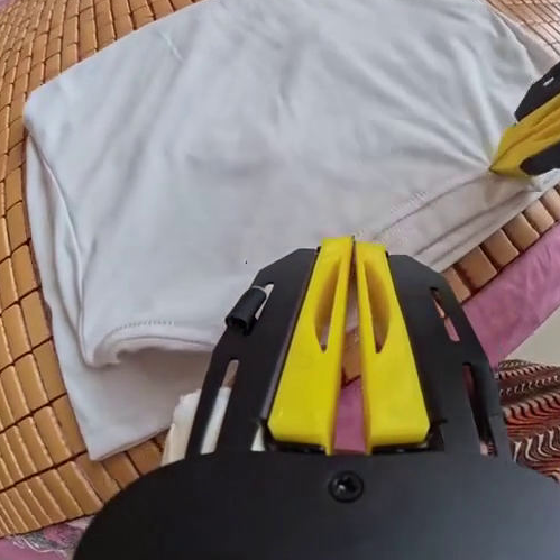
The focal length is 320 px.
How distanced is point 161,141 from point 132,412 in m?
0.202

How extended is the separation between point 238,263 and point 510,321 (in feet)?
0.670

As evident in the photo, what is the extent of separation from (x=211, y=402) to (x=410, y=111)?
0.826 ft

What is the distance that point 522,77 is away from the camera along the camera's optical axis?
0.211 meters

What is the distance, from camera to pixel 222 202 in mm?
223

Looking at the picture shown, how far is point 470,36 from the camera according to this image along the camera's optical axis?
0.746 ft

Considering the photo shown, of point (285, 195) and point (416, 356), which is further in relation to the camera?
point (285, 195)

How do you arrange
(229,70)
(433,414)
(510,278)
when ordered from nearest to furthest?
(433,414) → (510,278) → (229,70)

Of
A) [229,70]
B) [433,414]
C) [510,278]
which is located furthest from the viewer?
[229,70]

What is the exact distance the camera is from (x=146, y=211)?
0.751 feet

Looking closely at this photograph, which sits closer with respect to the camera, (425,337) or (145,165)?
(425,337)

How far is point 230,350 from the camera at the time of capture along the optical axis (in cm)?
8.4

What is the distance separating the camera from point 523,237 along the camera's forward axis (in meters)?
0.195

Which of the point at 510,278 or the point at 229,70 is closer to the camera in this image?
the point at 510,278

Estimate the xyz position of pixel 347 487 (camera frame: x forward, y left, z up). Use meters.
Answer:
(0.054, -0.011, -0.041)

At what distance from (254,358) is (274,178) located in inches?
6.61

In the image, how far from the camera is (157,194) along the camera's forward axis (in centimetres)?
23.0

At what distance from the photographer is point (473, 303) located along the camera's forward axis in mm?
193

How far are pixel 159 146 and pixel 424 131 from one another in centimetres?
21.6

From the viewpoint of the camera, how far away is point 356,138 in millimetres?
221

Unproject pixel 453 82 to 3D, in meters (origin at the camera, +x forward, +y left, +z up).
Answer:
(0.220, -0.151, 0.180)

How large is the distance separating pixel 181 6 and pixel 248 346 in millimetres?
412

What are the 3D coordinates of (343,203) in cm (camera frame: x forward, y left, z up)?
(21.2, -4.4, 5.3)
